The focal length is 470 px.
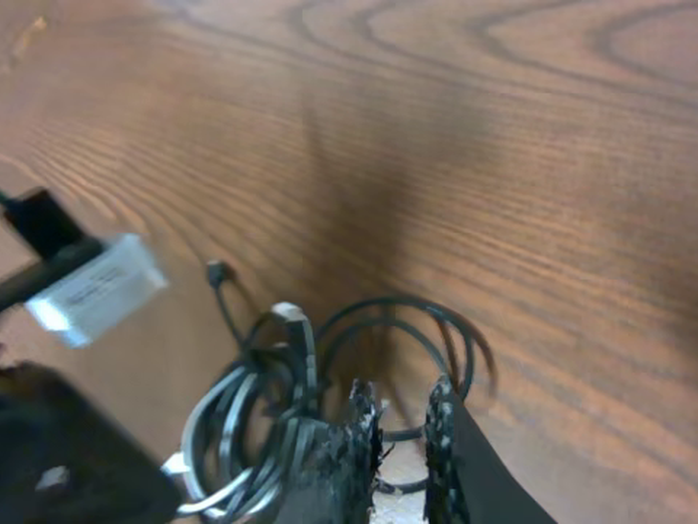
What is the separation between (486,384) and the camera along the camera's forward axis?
24.5 cm

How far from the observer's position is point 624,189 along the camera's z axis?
247mm

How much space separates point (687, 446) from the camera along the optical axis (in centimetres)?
19.3

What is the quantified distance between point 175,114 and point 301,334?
313 millimetres

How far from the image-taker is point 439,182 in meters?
0.309

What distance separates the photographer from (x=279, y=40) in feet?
1.516

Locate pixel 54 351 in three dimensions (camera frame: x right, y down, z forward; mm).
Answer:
(-256, 78, 435)

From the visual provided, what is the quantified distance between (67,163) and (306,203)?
1.174ft

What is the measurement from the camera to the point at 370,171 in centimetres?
34.2

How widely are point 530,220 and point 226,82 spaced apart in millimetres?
344

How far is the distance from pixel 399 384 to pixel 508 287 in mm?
83

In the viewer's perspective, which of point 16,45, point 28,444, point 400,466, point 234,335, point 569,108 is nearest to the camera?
point 400,466

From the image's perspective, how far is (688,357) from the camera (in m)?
0.204

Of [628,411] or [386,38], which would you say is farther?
[386,38]

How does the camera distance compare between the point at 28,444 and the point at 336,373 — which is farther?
the point at 336,373

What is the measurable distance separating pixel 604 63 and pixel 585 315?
16.6cm

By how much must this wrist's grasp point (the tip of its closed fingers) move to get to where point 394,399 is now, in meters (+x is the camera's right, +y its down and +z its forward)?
(0.018, 0.044, 0.172)

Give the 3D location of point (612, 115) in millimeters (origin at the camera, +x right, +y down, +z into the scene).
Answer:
(157, -87, 266)

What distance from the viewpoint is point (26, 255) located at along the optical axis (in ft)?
1.705

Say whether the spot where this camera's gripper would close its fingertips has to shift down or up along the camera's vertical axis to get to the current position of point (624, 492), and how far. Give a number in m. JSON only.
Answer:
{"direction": "down", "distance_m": 0.068}

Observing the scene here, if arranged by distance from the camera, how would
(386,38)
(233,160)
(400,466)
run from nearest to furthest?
(400,466) → (386,38) → (233,160)

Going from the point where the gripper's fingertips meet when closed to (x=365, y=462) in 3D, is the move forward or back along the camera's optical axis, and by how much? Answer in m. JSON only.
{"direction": "back", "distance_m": 0.024}

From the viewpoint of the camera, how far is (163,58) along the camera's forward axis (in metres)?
0.555

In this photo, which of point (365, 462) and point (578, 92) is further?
point (578, 92)

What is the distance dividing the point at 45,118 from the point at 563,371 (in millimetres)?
687

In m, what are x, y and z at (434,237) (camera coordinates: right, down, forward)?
(0.054, -0.015, 0.295)

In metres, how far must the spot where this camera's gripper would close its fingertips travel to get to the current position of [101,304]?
0.131
